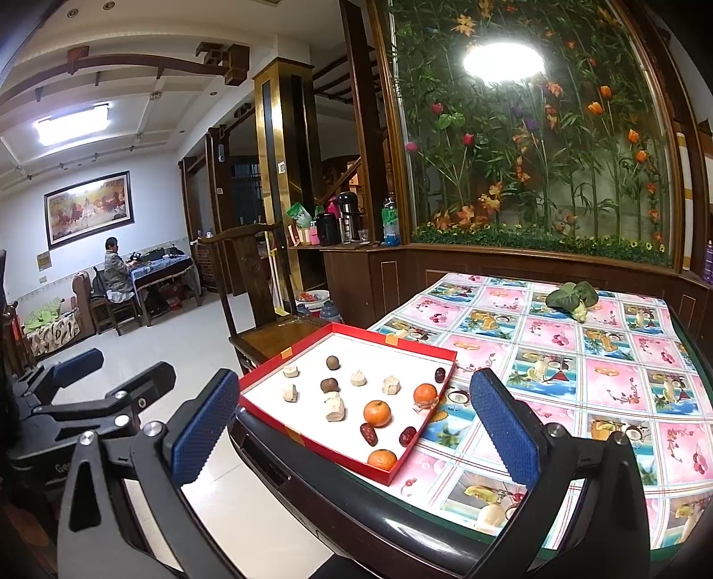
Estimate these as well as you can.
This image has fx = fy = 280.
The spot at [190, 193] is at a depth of 13 ft.
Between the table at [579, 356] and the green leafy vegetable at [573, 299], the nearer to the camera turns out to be the table.
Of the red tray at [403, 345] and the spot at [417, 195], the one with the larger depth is the spot at [417, 195].
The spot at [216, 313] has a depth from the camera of 10 ft.
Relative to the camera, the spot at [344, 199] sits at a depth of 7 ft.
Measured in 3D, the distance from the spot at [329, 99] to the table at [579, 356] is 15 ft.
